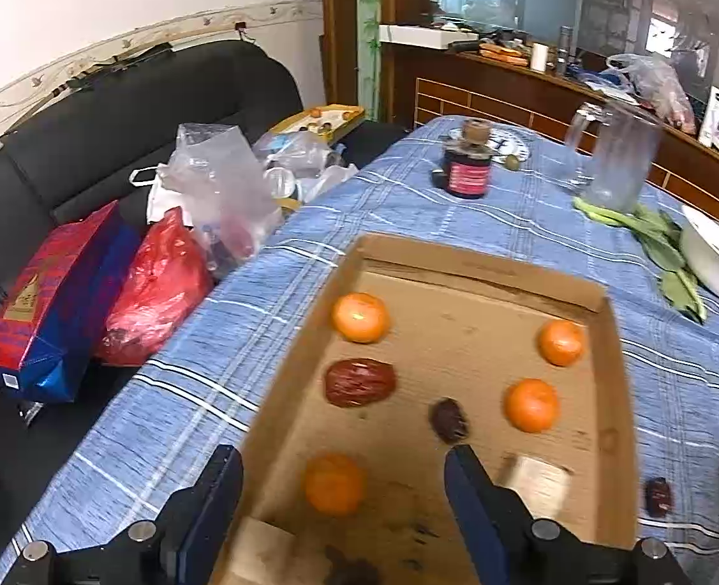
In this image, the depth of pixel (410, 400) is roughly 23.4 cm.
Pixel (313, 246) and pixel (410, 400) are 16.1 cm apart.
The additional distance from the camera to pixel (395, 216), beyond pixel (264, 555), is 23.5 cm.
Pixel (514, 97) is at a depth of 91.2 cm.
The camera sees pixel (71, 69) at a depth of 75.4 cm.
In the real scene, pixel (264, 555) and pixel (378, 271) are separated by 23.0 cm, point to point.
